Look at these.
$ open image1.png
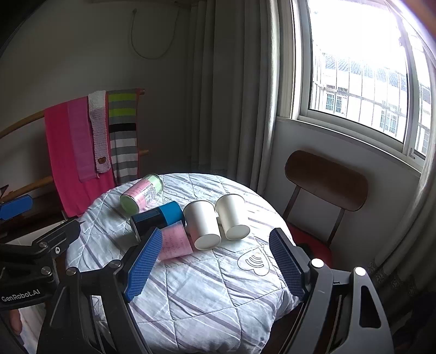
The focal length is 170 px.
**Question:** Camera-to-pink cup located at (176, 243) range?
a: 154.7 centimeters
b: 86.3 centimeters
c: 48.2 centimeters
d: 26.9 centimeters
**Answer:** d

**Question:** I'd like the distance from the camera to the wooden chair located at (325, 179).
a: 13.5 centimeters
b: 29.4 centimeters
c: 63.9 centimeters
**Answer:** c

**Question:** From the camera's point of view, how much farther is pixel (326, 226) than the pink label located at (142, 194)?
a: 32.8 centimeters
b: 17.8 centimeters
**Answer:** a

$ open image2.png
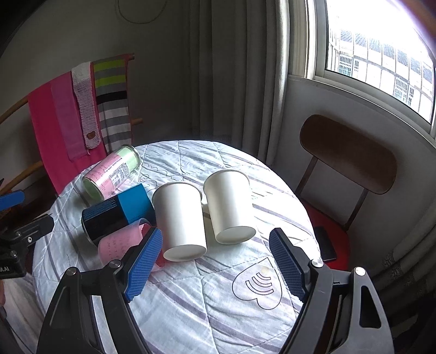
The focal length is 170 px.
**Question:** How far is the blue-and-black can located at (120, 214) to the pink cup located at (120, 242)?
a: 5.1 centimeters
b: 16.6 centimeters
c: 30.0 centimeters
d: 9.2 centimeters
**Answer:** a

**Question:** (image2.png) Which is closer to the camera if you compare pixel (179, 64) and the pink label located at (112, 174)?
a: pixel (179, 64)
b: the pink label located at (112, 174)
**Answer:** b

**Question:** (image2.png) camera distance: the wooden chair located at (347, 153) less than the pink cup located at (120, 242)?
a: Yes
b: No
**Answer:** b

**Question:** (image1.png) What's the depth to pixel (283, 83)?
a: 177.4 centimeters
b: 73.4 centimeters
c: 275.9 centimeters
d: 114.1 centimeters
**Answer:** b

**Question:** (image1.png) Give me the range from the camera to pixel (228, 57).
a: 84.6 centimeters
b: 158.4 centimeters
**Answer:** a

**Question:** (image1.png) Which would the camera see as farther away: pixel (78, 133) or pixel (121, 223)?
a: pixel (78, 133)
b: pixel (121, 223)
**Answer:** a

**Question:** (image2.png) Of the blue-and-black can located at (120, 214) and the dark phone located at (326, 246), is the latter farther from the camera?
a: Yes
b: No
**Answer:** a

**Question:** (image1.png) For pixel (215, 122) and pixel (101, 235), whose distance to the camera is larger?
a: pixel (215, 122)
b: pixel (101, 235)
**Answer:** a

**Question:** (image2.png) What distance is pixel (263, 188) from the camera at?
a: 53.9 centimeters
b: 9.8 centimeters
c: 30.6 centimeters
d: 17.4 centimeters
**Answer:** c

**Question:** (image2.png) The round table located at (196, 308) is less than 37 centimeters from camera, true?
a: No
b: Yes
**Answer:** b

